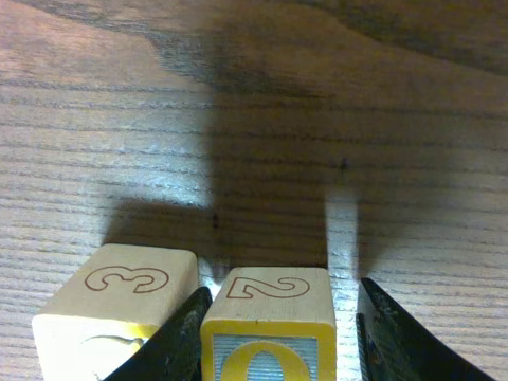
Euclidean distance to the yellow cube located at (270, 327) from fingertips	2.1 centimetres
